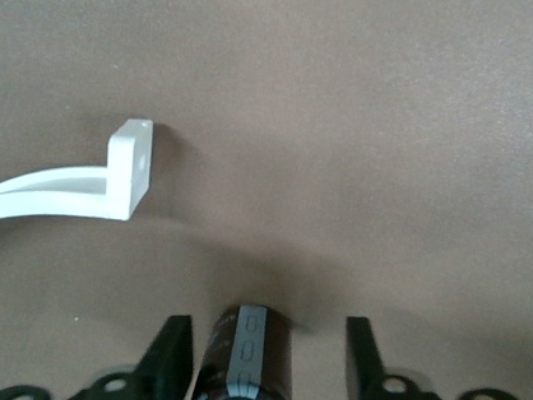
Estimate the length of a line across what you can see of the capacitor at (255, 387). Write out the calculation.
Actual size ≈ 2.7 cm
Edge pixels: (194, 387), (290, 387)
Apparent size = 290 - 194 = 96 px
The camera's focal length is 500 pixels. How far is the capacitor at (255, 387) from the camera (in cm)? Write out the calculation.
Distance from the camera = focal length * actual size / apparent size = 500 * 2.7 / 96 = 14.1 cm
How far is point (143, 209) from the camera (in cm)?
16.5
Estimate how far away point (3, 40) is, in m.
0.15
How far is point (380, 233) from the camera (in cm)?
16.8
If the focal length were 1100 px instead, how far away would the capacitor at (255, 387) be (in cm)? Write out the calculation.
Distance from the camera = focal length * actual size / apparent size = 1100 * 2.7 / 96 = 30.9 cm
